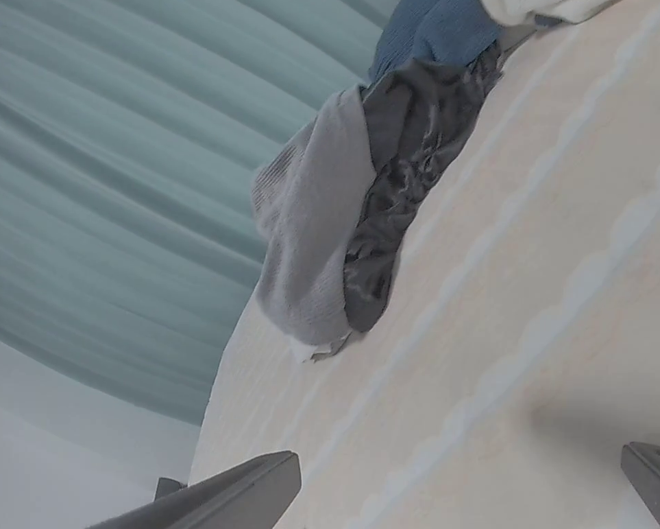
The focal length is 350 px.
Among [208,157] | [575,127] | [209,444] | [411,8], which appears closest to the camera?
[575,127]

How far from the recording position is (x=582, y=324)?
105 millimetres

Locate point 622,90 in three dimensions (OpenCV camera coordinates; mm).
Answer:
(138, -92, 126)

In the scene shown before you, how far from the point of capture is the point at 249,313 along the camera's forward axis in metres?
1.305

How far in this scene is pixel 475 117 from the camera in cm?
27.1

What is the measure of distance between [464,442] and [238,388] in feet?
2.541

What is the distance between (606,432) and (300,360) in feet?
1.005

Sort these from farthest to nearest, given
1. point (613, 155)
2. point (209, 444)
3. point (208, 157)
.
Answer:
1. point (208, 157)
2. point (209, 444)
3. point (613, 155)

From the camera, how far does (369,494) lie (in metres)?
0.189

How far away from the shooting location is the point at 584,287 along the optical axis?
0.365 ft

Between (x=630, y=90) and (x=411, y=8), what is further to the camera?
(x=411, y=8)

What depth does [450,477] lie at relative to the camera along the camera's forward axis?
136 mm

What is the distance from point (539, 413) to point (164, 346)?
7.866 feet

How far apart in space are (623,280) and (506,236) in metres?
0.079

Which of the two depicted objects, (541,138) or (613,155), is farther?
(541,138)

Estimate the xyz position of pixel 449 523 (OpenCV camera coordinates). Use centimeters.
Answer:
(4.3, 11.1, 12.4)

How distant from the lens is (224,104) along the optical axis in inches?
56.47

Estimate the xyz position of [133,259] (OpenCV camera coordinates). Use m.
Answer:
(-1.041, -0.029, 1.866)

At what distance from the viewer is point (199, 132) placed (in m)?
1.505

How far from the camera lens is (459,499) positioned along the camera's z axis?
125mm

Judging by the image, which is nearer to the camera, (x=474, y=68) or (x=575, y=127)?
(x=575, y=127)

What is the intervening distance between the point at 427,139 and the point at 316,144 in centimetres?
9.1

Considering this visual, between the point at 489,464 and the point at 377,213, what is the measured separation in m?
0.223
